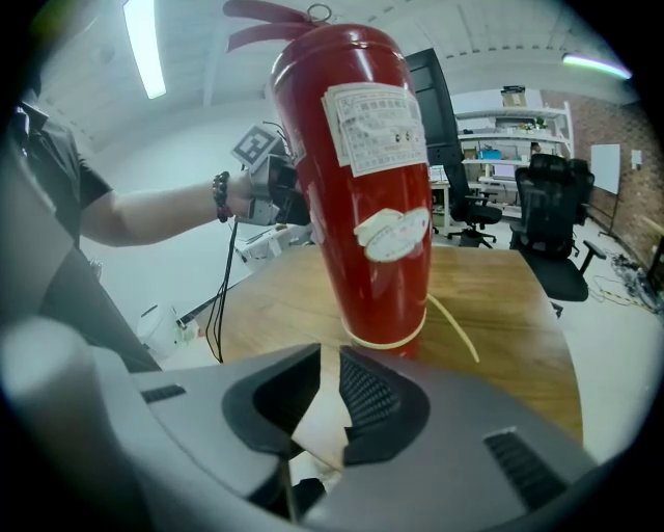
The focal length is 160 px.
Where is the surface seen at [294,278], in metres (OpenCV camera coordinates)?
(-0.128, 0.052, 0.541)

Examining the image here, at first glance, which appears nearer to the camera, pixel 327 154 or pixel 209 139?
pixel 327 154

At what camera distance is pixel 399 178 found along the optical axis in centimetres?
9.3

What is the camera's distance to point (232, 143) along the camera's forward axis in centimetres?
162.9

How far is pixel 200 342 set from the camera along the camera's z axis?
54.59 inches

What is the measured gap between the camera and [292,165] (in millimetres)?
197

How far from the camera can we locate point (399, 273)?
0.132 metres

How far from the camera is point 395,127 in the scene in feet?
0.251

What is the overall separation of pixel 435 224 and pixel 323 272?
2.519m

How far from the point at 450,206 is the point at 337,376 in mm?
2094

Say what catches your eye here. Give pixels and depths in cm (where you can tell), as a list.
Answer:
- extinguisher [358, 178]: 9.4 cm
- thin pale cord [457, 327]

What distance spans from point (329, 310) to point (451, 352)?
0.262m

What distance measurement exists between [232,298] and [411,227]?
63.4 cm

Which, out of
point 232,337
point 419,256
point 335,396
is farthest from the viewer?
point 232,337

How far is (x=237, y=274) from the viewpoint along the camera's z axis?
212.7cm

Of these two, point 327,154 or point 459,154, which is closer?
point 327,154

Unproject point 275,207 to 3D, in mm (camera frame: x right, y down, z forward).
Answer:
(-83, -86, 221)

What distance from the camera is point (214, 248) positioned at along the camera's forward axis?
1.853m
